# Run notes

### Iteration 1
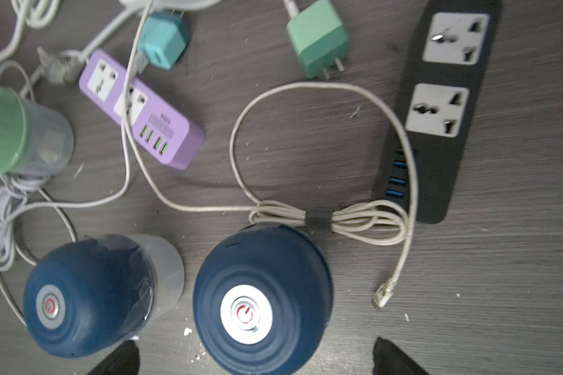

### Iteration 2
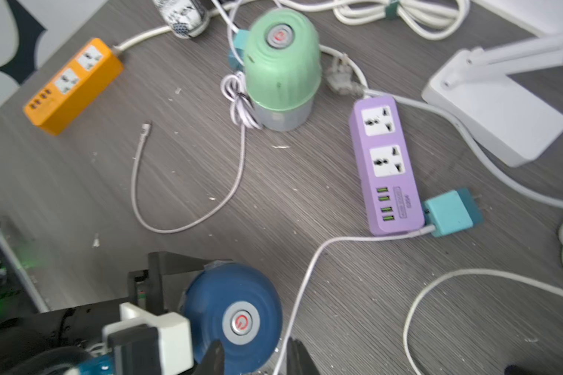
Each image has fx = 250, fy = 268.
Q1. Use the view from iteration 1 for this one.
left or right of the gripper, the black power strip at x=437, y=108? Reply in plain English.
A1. It's right for the black power strip at x=437, y=108.

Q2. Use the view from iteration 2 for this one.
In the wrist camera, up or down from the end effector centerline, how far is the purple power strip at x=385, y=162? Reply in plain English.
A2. About 0.3 cm up.

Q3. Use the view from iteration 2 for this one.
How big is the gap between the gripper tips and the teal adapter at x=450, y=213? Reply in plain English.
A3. The fingertips are 28.1 cm from the teal adapter at x=450, y=213.

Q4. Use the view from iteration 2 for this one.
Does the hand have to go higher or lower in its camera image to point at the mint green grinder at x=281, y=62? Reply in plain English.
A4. Move the hand up.

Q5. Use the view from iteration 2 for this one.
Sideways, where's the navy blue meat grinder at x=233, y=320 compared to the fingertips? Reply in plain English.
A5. That's 2.4 cm to the left.

